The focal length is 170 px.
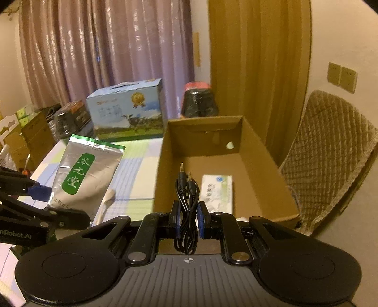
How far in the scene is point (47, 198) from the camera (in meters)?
0.16

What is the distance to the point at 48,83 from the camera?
1.29 m

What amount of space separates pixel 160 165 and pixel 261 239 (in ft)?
0.95

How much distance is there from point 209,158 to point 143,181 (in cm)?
21.3

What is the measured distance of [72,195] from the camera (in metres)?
0.15

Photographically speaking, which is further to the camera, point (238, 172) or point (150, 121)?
point (150, 121)

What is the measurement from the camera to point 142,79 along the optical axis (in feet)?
4.66

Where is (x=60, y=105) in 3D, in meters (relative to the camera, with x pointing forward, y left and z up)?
(1.381, 1.291, 0.593)

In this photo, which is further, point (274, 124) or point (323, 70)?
point (274, 124)

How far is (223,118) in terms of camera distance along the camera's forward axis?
1.545ft

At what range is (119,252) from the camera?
0.06 m

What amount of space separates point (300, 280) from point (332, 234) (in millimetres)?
876

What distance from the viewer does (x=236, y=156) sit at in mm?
541

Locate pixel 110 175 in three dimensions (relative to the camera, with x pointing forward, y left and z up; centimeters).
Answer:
(19.3, 9.1, -1.5)

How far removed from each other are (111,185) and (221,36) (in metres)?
0.68

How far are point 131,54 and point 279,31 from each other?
1.23 metres

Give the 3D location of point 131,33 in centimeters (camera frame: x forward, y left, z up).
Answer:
(115.5, 48.8, 111.8)

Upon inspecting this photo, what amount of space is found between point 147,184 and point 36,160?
47.00 inches

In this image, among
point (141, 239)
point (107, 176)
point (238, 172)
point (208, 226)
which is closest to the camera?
point (141, 239)

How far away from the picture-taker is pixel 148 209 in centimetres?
41.0

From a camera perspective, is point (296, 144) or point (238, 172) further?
point (296, 144)

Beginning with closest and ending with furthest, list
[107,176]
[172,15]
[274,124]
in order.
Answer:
[107,176] → [274,124] → [172,15]

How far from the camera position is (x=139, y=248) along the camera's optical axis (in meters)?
0.06
